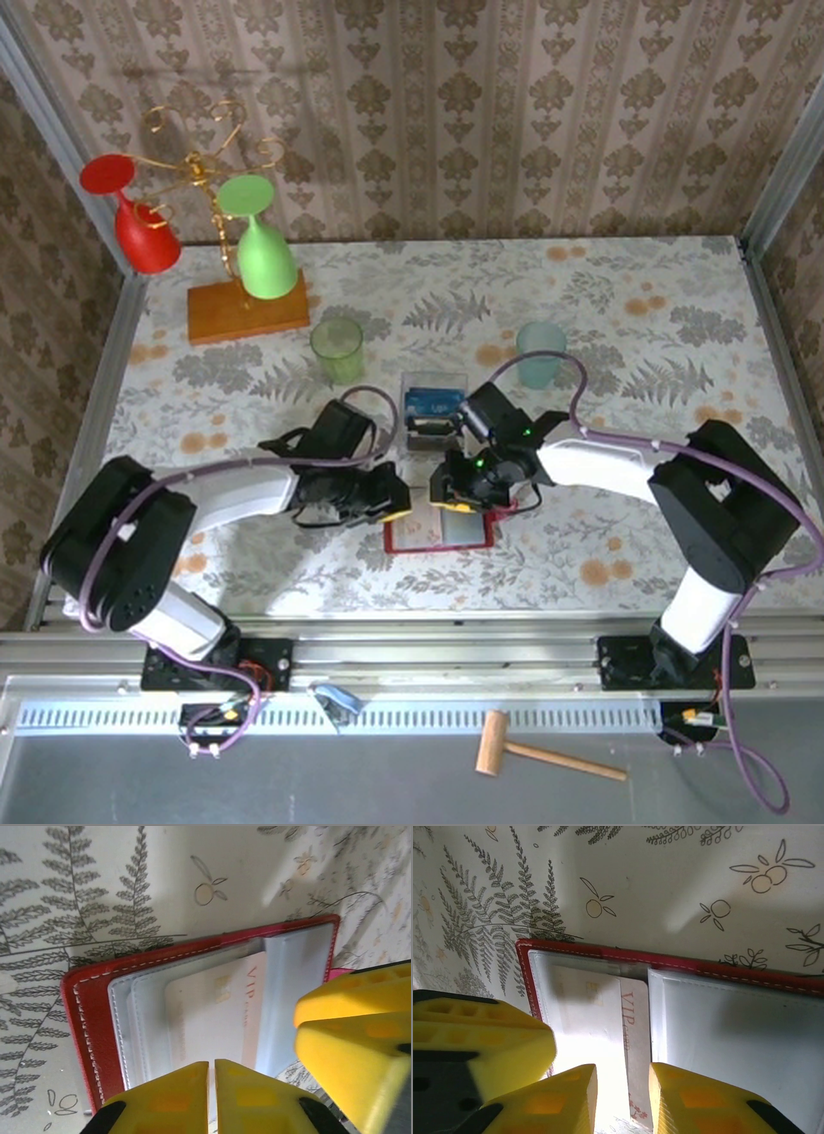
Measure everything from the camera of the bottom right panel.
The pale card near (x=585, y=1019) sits 13.1 centimetres from the camera.
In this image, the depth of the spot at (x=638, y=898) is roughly 9.4 centimetres.
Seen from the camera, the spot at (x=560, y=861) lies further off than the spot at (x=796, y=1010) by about 3.3 centimetres.
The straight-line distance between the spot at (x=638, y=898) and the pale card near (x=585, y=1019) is 6.8 centimetres.
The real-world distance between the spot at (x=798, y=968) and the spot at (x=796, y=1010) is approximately 1.3 centimetres.
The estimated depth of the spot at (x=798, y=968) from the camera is 7.3 centimetres.
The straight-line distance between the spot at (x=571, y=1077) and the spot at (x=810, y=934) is 8.1 centimetres.
